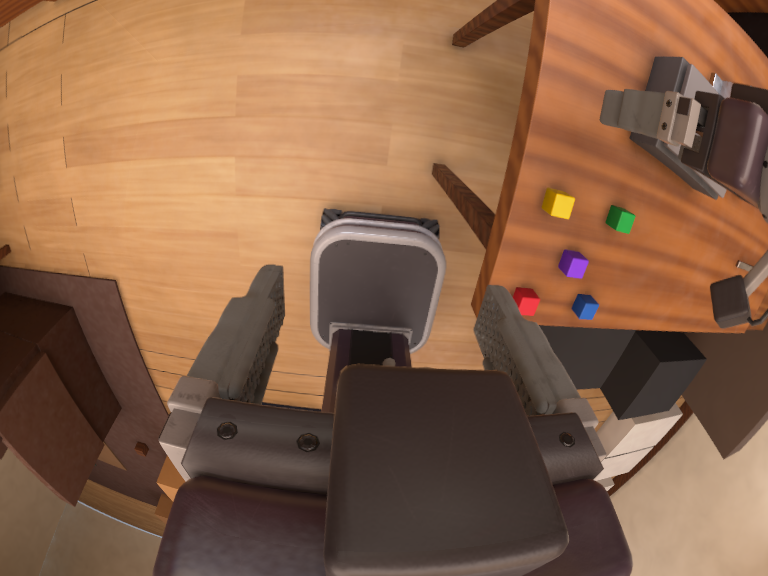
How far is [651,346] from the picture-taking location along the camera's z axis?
1163mm

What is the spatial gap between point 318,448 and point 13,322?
2.275 metres

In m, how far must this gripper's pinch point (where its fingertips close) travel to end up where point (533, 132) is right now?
0.271

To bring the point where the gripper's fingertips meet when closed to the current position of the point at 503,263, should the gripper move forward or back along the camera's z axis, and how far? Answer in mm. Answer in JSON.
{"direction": "forward", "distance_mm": 224}

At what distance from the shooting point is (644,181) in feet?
1.061

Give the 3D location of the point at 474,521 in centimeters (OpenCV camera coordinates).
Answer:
(1.1, 2.8, 3.3)

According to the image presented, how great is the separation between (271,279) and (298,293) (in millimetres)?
1190

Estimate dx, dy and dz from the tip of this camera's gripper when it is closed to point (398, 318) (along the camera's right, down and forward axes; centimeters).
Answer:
(4.5, 9.1, 89.9)

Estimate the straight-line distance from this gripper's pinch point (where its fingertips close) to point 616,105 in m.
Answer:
0.218

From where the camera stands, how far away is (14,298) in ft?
3.890

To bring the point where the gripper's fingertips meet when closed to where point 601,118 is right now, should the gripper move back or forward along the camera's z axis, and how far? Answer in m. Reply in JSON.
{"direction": "forward", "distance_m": 0.038}

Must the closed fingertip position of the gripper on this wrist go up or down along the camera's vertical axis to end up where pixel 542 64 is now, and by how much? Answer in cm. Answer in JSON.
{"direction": "up", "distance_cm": 23.3}

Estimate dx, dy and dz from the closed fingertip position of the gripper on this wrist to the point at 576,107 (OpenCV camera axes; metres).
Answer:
(0.207, -0.200, 0.126)

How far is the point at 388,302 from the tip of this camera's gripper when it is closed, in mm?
867

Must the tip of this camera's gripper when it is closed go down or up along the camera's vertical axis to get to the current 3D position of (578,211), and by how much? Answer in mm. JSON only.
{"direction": "up", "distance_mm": 97}

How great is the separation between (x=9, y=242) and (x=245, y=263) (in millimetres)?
1671

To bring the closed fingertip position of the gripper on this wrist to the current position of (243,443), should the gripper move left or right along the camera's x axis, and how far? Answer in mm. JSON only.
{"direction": "left", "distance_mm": 29}

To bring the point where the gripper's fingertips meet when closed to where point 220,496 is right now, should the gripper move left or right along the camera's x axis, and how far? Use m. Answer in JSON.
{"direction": "left", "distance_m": 0.030}

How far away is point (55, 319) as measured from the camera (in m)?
1.160

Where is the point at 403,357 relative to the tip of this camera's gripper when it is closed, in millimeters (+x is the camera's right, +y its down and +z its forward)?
(57, 197, 809)
